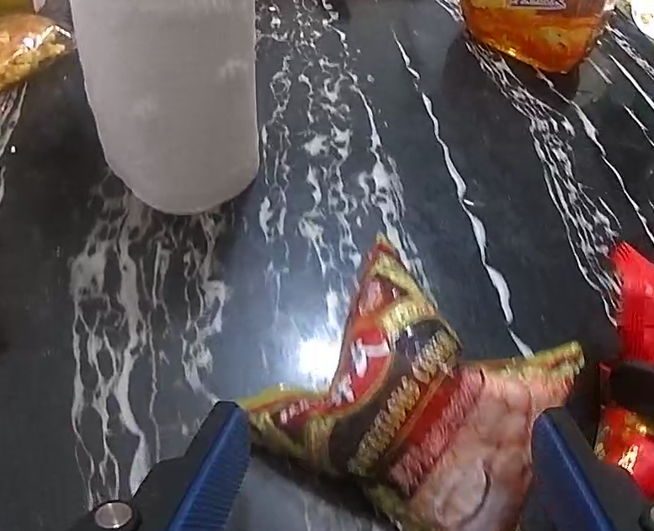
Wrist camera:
the spot at pixel x=296, y=266 compared to the spot at pixel x=384, y=50, nearer: the spot at pixel x=296, y=266
3D dist the spot at pixel x=35, y=222 to the spot at pixel x=264, y=473: 6.0 inches
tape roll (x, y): not in frame
crinkled dark red-and-gold snack bag pixel: x=422, y=408
